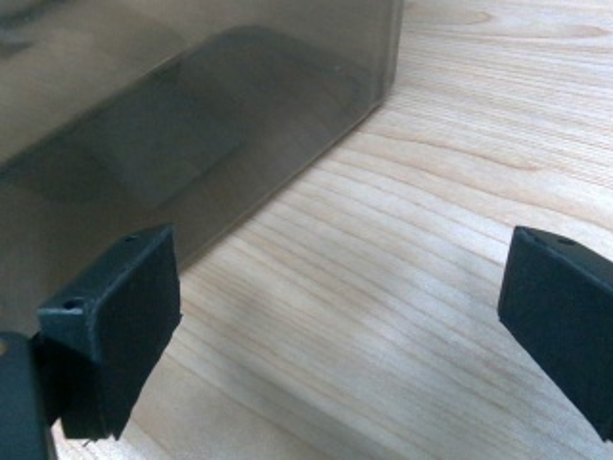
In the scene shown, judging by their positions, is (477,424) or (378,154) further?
(378,154)

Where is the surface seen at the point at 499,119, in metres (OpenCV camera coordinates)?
(0.076, -0.043, 0.165)

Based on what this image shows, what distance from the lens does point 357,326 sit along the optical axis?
0.405ft

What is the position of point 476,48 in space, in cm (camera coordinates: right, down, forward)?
(7.9, -8.5, 19.5)

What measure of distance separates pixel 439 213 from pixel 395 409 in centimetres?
6.6

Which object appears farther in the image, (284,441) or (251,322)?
(251,322)

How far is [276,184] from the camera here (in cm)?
15.8

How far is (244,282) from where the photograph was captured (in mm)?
139

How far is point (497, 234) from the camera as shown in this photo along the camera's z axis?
0.441 ft

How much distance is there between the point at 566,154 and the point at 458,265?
0.205 feet

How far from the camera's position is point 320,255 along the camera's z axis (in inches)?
5.53

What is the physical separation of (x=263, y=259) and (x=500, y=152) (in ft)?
0.314

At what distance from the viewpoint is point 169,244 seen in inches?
3.53

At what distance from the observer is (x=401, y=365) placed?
0.115 metres

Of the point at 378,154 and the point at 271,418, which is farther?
the point at 378,154

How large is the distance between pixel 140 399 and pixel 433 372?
84 millimetres

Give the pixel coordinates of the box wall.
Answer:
[133, 125]

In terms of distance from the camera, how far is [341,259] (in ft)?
0.453
